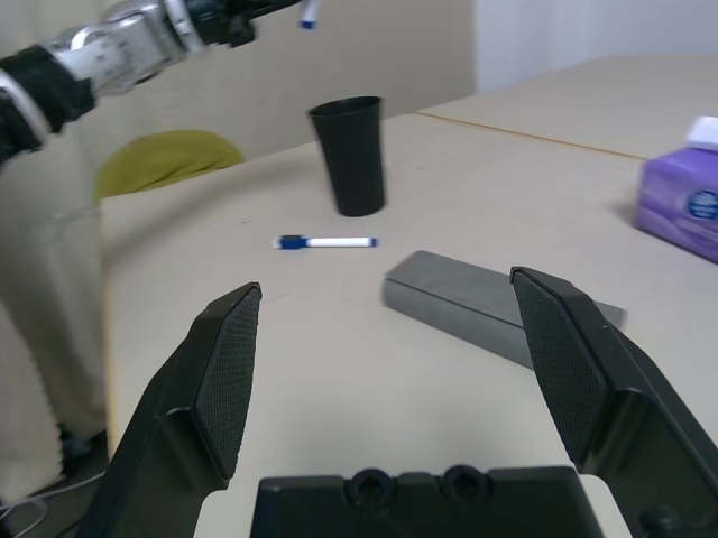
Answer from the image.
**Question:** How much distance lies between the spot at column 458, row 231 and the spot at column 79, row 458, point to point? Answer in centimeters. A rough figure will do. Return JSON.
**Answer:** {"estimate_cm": 133}

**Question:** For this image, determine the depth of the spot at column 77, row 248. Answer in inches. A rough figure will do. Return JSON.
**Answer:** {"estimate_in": 44}

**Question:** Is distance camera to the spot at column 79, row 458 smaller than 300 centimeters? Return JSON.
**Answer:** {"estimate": true}

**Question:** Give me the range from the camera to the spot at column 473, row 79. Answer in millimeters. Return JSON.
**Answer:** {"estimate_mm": 1532}

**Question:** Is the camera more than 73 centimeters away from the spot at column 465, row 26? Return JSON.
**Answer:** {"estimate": true}

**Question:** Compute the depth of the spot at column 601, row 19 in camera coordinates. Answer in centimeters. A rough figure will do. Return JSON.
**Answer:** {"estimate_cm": 128}

